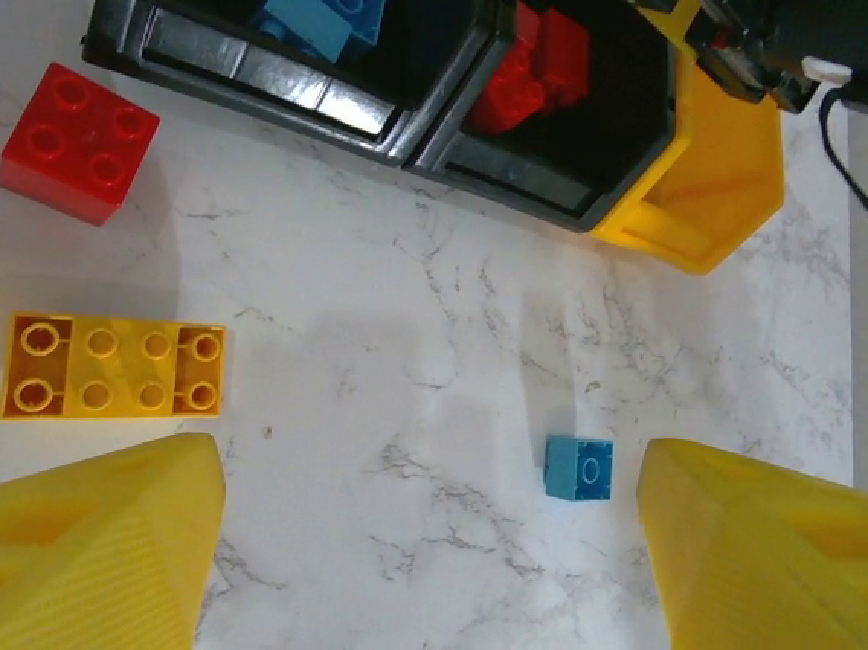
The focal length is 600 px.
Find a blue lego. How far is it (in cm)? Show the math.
Location: (577, 473)
Endpoints: (545, 467), (612, 472)
Apparent span = sqrt((612 - 545)^2 + (472 - 467)^2) = 67 px
Actual span ≈ 3.7 cm
Depth = focal length * actual span / apparent span = 600 * 3.7 / 67 = 33.1 cm
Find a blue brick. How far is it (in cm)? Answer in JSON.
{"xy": [293, 16], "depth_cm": 21.8}
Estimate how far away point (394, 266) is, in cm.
27.8
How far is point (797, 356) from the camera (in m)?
0.532
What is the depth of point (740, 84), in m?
0.230
